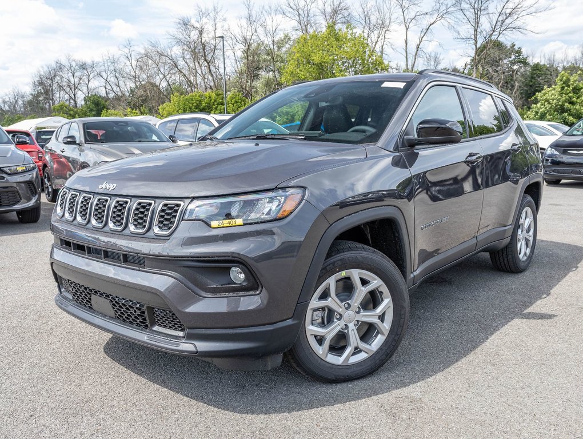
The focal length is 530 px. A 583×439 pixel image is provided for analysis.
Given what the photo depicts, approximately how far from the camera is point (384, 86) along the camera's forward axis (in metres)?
3.65

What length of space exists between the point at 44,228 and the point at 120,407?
6168 millimetres

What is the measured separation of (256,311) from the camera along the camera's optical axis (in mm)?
2436

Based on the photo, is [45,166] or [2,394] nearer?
[2,394]

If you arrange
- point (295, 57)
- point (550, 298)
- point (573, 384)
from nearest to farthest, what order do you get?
point (573, 384) < point (550, 298) < point (295, 57)

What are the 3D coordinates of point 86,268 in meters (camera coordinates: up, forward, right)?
(-0.25, 2.75, -1.06)

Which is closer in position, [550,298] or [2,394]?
[2,394]

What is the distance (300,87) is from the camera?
4.24 metres

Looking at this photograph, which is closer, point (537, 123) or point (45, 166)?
point (45, 166)

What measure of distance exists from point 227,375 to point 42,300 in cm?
216

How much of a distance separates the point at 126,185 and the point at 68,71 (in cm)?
7721

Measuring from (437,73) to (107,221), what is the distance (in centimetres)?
257

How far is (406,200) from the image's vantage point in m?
3.13

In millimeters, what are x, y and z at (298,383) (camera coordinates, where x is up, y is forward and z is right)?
(-901, 2930, 36)

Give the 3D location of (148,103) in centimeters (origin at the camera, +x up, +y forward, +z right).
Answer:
(1249, 5738, -1531)

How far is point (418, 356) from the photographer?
10.7ft

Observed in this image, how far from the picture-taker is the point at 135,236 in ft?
8.36

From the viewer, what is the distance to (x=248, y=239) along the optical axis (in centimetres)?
240

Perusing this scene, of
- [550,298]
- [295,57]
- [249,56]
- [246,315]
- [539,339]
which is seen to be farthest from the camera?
[249,56]

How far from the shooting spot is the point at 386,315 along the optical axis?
2977 millimetres

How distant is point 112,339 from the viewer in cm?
354

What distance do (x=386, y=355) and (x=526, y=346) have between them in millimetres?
1041

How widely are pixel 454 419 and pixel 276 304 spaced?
102cm
